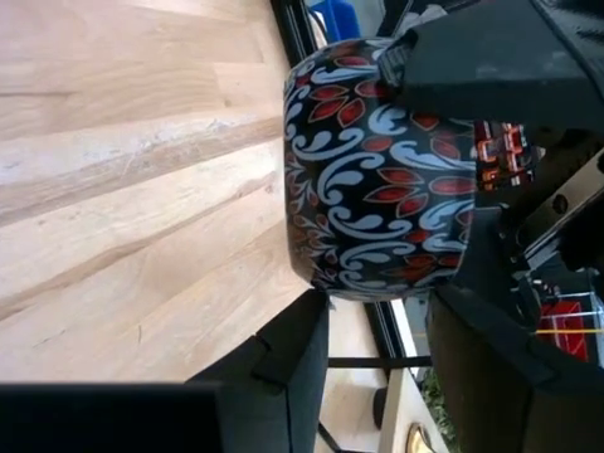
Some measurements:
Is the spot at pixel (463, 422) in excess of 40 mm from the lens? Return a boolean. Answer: True
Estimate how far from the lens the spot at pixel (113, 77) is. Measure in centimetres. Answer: Roughly 32.6 cm.
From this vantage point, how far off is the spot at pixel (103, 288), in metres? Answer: Roughly 0.287 m.
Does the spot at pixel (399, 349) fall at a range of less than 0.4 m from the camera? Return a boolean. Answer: False
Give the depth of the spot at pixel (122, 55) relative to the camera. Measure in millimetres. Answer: Roughly 337 mm.
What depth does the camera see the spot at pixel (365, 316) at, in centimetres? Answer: Roughly 67.5 cm.
